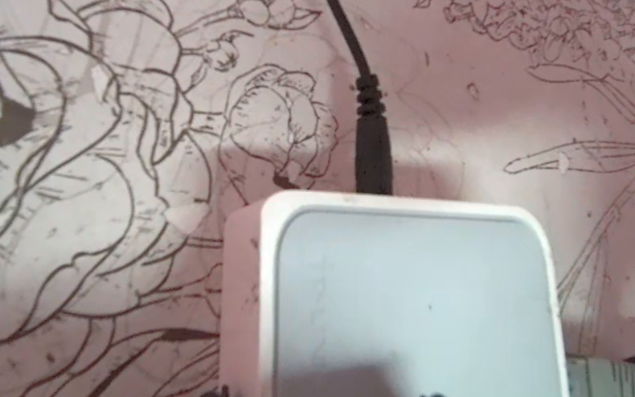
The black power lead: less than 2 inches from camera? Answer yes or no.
No
